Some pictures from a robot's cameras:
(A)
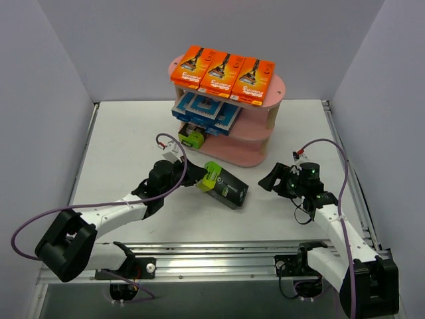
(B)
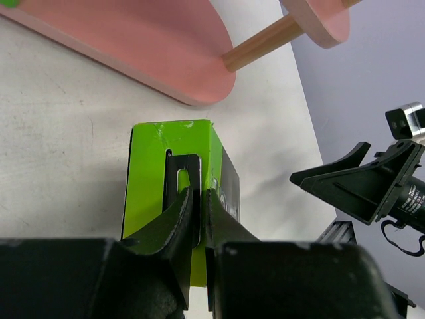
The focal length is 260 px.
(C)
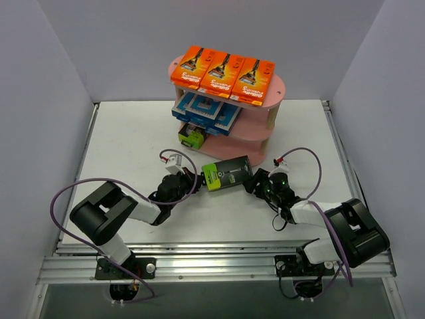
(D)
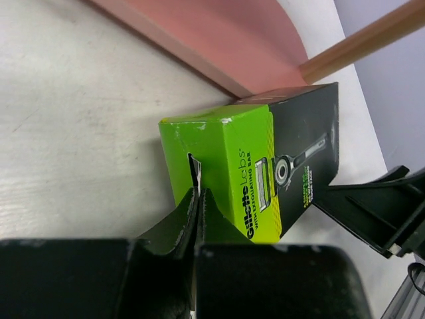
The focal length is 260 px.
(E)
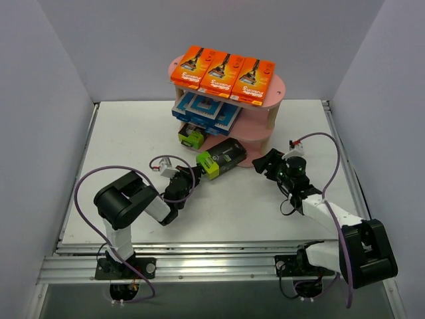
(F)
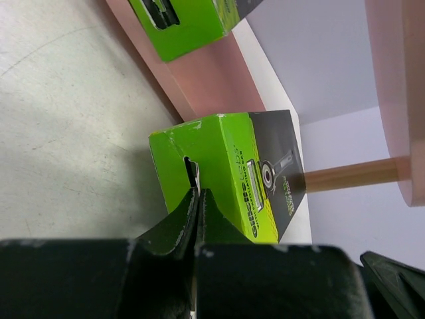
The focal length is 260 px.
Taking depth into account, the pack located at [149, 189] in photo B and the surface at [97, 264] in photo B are twelve centimetres apart.
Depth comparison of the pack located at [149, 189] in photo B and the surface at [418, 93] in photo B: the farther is the surface at [418, 93] in photo B.
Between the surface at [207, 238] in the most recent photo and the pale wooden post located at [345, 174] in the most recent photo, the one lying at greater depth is the pale wooden post located at [345, 174] in the most recent photo.
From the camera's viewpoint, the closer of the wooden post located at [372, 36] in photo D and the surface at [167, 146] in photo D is the surface at [167, 146] in photo D.
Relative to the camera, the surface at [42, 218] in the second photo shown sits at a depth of twenty-one centimetres.
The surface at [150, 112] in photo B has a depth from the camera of thirty-one centimetres.
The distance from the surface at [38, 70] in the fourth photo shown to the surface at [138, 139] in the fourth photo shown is eight centimetres.
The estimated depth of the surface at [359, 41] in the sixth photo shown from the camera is fifty-five centimetres.
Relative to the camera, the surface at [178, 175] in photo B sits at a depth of fifteen centimetres.
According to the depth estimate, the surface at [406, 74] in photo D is fifty-eight centimetres from the camera.
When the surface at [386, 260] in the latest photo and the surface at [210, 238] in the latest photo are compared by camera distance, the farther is the surface at [386, 260] in the latest photo.
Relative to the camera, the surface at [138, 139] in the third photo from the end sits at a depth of twenty centimetres.
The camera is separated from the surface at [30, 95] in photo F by fourteen centimetres.
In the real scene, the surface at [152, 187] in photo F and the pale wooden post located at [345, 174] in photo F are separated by twenty-six centimetres, point to point.
